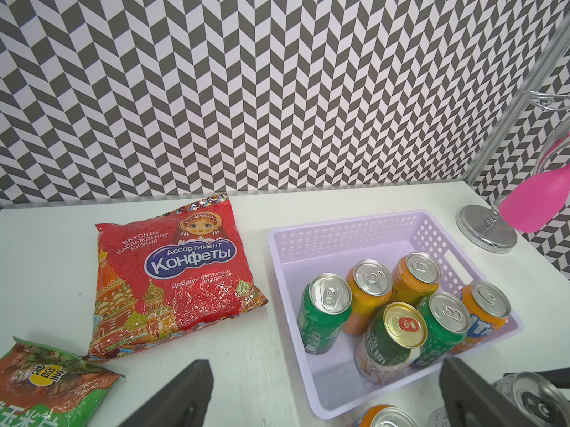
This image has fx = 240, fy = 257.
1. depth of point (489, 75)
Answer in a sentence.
The camera is 0.564 metres from point (489, 75).
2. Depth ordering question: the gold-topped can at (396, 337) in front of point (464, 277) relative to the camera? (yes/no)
yes
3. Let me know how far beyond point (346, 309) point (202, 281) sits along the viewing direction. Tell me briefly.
0.079 metres more distance.
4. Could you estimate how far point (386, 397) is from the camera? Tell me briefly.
Somewhere near 0.309 metres.
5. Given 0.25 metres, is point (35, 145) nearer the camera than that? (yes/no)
no
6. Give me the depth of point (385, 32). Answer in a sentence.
It's roughly 0.458 metres from the lens.
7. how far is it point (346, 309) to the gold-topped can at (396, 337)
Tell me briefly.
Roughly 0.064 metres.
